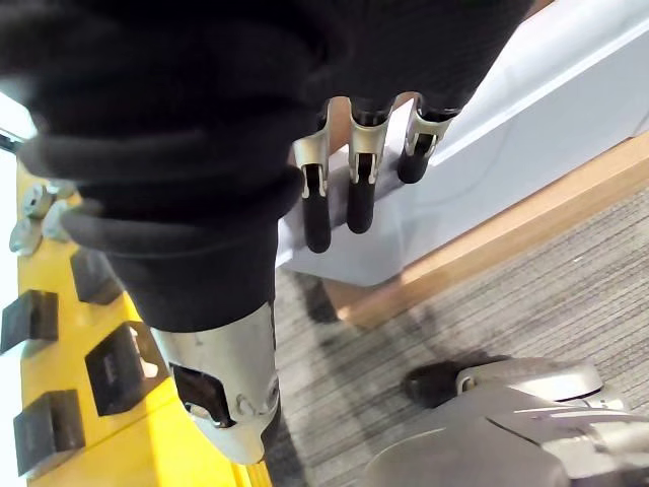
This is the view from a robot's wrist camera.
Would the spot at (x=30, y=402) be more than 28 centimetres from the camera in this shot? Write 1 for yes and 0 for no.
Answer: 1
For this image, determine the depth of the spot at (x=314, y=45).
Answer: About 0.048 metres.
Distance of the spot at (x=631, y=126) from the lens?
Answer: The spot at (x=631, y=126) sits about 0.270 metres away.
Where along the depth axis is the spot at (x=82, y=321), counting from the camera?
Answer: Estimated at 0.597 metres.
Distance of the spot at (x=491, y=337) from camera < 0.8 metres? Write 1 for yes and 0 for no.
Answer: 1
